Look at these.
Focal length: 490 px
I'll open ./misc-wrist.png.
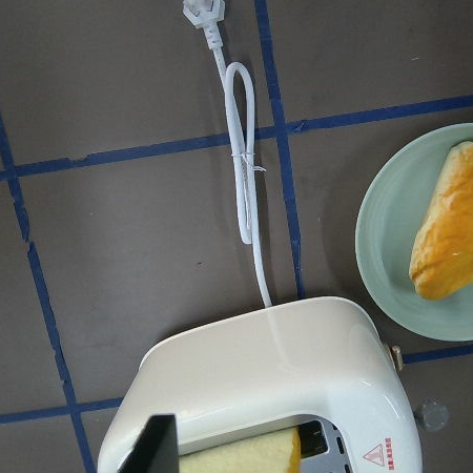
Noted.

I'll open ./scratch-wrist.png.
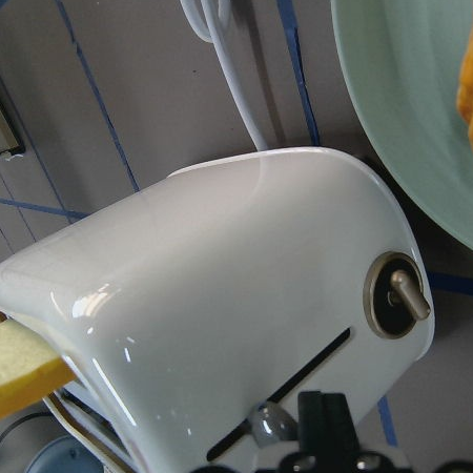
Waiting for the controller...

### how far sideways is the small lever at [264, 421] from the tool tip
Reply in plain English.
Something like 1.9 cm to the left.

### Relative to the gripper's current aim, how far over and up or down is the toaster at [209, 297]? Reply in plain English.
3.9 cm to the left and 4.0 cm up to line up with the toaster at [209, 297].

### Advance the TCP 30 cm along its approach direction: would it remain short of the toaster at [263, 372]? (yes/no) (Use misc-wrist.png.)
no

